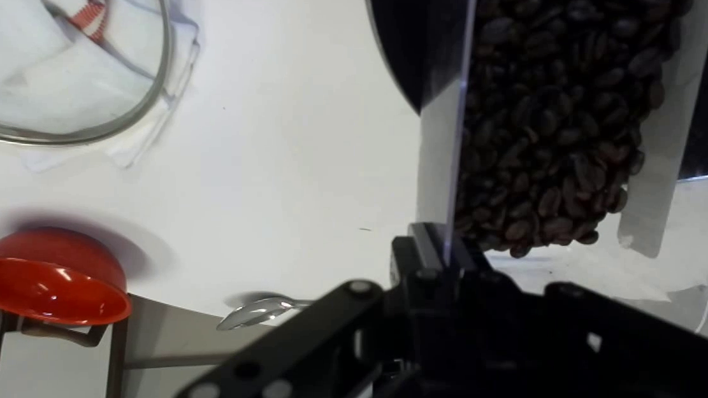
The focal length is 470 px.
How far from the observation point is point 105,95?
0.305m

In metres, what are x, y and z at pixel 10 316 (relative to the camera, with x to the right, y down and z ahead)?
(-1.184, 0.407, 1.584)

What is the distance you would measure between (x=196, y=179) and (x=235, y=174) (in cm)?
3.6

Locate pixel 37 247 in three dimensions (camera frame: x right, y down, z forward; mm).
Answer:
(-302, 46, 440)

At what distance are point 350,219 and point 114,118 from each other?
22.9 cm

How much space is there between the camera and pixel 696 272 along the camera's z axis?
230 mm

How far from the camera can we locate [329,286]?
59.6 cm

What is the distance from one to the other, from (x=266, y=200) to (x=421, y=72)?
274 mm

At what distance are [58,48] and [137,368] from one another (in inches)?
59.84

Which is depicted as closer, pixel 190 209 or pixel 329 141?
pixel 329 141

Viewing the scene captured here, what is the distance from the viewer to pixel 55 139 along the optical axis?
1.094 feet

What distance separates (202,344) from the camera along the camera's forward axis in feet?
4.985

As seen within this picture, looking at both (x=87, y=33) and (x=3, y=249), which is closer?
(x=87, y=33)

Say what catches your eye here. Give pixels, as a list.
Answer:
- clear plastic container [439, 163]

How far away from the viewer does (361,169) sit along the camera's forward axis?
0.397 metres

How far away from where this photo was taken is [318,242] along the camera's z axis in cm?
50.4

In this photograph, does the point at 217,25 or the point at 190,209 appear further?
the point at 190,209

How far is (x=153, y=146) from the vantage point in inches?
14.49
